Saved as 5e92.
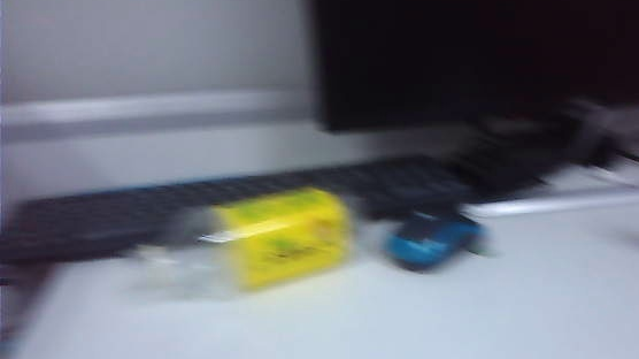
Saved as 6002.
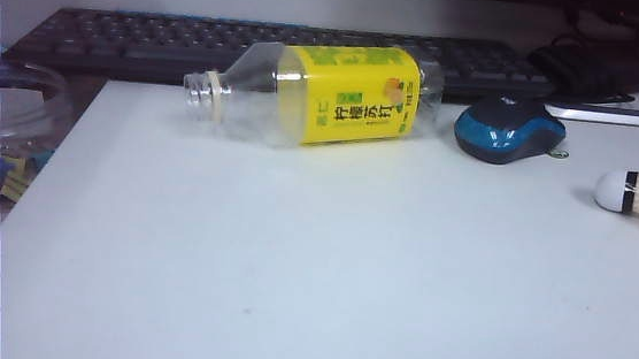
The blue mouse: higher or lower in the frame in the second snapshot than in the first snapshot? higher
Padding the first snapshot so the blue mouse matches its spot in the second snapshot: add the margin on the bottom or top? bottom
